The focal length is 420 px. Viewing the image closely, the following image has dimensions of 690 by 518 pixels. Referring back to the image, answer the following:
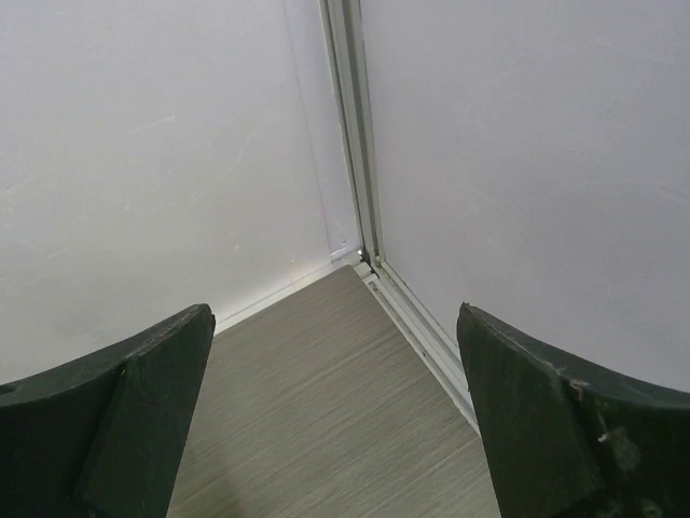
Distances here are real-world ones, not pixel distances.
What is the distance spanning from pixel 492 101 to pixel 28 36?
0.369 meters

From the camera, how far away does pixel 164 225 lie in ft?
1.682

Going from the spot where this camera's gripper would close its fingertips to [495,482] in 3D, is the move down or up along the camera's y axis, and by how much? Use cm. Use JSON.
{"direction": "down", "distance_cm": 4.2}

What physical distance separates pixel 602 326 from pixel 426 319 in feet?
1.065

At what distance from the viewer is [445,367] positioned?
577 millimetres

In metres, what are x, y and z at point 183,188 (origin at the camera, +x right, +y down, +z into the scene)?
(-0.181, -0.088, 0.493)

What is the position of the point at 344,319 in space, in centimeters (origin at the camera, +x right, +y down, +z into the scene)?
(0.8, 8.3, 63.1)

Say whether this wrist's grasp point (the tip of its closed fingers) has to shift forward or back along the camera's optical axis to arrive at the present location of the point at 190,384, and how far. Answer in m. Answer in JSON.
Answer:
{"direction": "back", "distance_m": 0.021}

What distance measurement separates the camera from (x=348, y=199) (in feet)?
2.096

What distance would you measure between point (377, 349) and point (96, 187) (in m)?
0.399

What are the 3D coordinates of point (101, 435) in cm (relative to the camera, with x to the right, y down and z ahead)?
(-4.6, 3.3, 8.2)

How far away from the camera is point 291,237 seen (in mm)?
634

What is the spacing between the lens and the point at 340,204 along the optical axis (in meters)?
0.639

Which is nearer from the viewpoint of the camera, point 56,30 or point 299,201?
point 56,30

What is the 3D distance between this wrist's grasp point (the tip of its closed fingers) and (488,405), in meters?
0.058

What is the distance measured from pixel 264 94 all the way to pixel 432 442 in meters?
0.449

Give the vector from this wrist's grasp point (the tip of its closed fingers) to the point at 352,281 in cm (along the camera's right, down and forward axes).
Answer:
(2.2, 0.9, 52.3)

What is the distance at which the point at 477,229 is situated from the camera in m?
0.422

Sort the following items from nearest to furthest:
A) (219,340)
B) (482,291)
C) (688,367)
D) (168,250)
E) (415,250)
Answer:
(688,367)
(482,291)
(168,250)
(415,250)
(219,340)

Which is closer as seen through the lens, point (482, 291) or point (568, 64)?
point (568, 64)

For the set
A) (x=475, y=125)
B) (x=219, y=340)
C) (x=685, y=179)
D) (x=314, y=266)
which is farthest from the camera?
(x=314, y=266)

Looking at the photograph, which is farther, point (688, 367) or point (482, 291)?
point (482, 291)

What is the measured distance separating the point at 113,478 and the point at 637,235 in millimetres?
295

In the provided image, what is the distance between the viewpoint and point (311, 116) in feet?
1.675

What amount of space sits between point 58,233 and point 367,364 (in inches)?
15.89

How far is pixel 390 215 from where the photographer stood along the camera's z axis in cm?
61.1

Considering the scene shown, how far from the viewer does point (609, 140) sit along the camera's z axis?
24.5 centimetres
